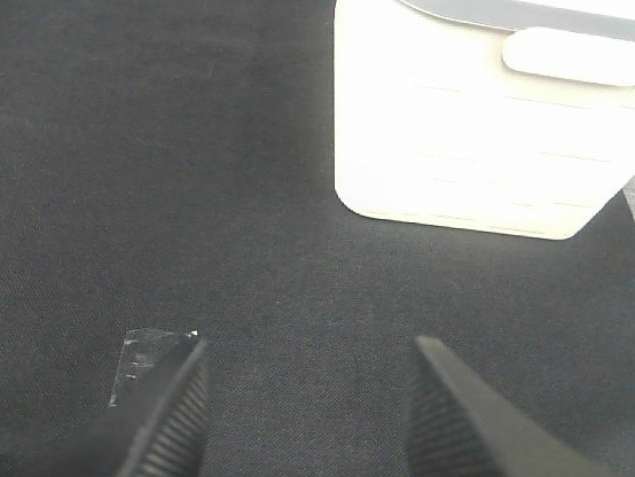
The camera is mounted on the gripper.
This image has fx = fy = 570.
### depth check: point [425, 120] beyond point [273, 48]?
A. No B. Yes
A. No

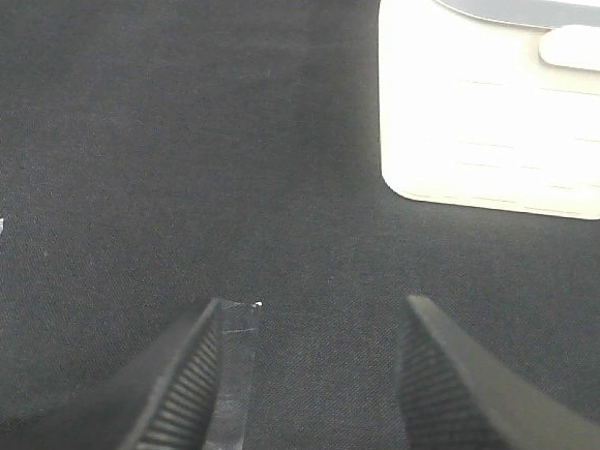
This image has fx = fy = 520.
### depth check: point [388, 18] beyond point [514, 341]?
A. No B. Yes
B. Yes

